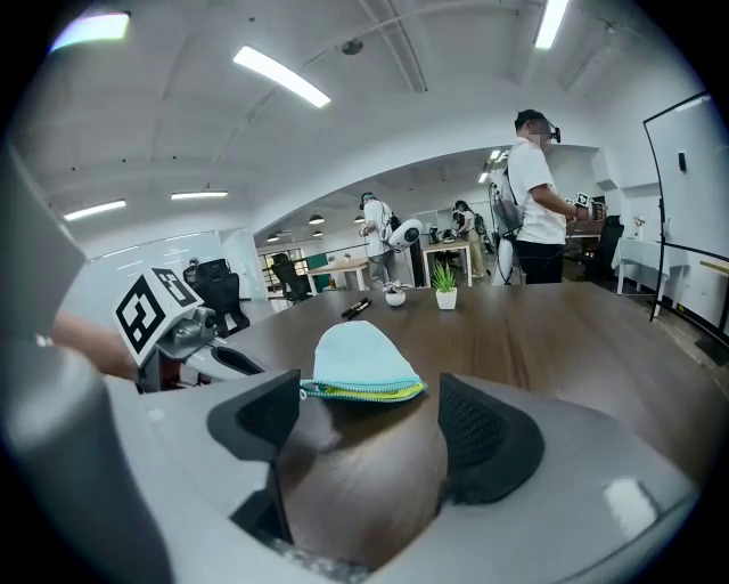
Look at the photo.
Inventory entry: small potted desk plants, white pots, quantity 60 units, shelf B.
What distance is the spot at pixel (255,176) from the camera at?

359.7 cm from the camera.

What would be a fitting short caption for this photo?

Gripper reaching toward a light blue zippered pouch

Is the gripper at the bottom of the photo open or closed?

It is open

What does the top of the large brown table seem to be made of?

The tabletop seems to be made of wood or a wood-look laminate.

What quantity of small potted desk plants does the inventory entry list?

60 units

